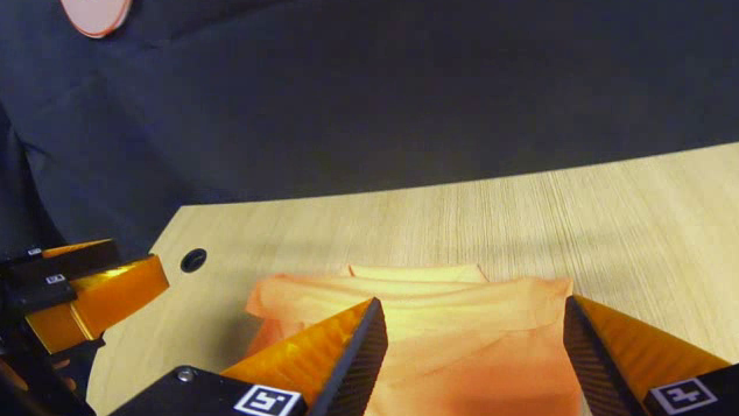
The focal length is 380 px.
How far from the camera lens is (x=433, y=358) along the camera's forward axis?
0.300 metres

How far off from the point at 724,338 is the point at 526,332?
0.185 metres

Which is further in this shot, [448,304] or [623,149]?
[623,149]

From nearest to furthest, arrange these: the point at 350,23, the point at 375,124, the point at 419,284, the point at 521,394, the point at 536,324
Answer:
the point at 521,394
the point at 536,324
the point at 350,23
the point at 419,284
the point at 375,124

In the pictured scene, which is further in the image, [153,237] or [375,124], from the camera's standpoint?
[153,237]

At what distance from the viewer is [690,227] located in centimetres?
29.6

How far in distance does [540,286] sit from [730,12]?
37.7cm

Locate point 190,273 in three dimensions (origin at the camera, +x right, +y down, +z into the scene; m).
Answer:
(-0.269, 0.116, 0.507)

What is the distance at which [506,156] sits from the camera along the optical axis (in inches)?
17.16

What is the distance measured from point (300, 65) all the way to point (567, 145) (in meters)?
0.329

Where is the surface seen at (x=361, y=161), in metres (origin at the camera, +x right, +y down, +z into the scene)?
(-0.011, -0.067, 0.482)

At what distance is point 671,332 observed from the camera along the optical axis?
0.230 meters

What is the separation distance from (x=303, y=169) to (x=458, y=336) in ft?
1.067

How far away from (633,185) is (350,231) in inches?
14.35

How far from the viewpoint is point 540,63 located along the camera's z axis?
12.27 inches

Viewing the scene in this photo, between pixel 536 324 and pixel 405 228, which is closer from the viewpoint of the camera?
pixel 536 324

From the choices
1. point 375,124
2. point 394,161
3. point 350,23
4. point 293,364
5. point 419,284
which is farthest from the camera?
point 394,161

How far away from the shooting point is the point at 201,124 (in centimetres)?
47.7

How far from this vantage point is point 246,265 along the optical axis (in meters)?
0.490

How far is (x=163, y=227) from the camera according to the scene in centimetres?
61.7

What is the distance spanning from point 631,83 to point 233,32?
0.431 meters

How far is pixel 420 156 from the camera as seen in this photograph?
1.504 feet

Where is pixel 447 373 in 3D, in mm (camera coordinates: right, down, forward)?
(55, 159, 284)
